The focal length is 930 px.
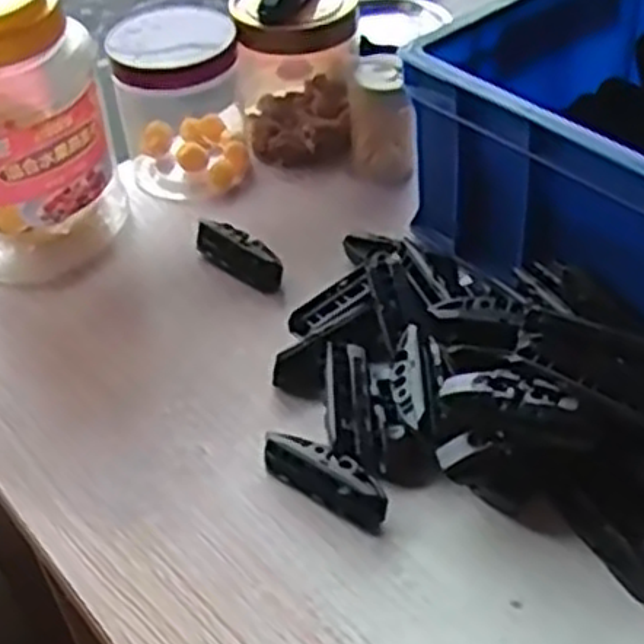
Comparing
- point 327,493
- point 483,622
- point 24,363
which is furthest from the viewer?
point 24,363

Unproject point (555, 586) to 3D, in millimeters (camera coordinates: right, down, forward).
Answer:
(104, 118, 415)

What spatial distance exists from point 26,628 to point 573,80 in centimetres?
94.8

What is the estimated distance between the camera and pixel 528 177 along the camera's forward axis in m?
0.490

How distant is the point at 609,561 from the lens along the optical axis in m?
0.413

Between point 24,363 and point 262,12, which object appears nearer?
point 24,363

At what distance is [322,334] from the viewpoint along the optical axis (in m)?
0.503

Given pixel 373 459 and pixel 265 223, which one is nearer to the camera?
pixel 373 459

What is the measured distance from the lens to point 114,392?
1.732 feet

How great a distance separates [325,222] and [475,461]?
0.853 feet

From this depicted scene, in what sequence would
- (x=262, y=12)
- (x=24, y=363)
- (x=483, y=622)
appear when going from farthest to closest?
1. (x=262, y=12)
2. (x=24, y=363)
3. (x=483, y=622)

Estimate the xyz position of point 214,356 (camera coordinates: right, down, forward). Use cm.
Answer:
(-6.3, 2.0, 54.5)

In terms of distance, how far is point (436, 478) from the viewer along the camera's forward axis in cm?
46.2

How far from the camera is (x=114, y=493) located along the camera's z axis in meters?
0.467

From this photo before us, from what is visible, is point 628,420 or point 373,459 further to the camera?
point 373,459

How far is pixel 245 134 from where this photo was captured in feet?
2.168

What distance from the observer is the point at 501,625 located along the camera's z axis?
400 mm

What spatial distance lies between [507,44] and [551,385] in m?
0.241

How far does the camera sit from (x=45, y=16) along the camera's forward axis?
510mm

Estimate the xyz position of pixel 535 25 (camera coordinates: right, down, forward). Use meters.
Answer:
(0.127, -0.177, 0.567)

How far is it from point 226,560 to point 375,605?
7.3 cm

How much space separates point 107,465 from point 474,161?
0.259 m

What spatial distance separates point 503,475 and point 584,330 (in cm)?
8.2
